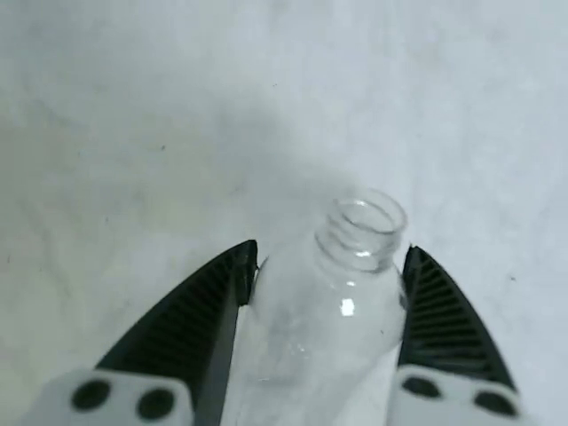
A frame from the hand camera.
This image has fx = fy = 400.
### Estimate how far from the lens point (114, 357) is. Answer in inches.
3.2 in

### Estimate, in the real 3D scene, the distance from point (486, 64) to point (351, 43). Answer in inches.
1.8 in

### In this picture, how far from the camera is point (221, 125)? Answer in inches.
5.6 in

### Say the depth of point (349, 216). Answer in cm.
14.8 cm

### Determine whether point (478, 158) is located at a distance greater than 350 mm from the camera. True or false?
False

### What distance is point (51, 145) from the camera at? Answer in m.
0.144 m

